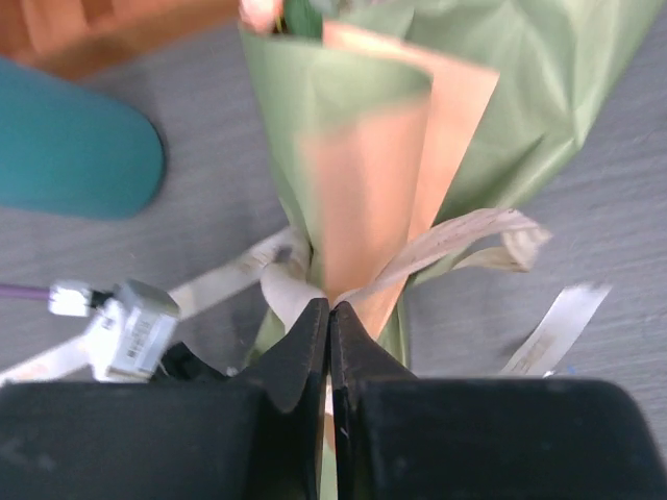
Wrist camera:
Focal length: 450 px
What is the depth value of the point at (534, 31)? Depth: 0.237 m.
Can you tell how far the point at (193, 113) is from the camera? That's 0.371 m.
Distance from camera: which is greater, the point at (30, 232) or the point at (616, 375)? Looks like the point at (30, 232).
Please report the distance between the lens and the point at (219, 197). It's about 0.368 m away.
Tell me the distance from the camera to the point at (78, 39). Close to 0.339 m.
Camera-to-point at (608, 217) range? I'd estimate 0.312 m.
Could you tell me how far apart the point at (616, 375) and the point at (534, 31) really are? Close to 0.237 m.
